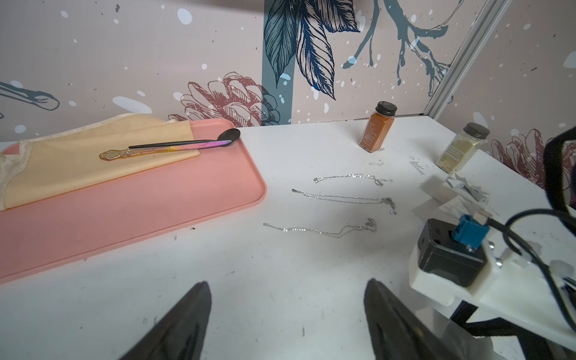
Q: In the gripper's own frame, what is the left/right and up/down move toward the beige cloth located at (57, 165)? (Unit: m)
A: left: 0.367, down: 0.044
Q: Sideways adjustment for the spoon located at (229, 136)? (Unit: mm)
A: left: 125
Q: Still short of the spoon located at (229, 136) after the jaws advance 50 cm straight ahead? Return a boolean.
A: false
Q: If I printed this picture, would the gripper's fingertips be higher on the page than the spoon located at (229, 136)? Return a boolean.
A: false
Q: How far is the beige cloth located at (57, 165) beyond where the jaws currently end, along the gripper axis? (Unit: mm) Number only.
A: 233
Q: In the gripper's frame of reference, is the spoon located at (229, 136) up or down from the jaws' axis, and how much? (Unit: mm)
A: down: 39
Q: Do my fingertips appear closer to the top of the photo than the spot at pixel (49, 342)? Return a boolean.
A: true
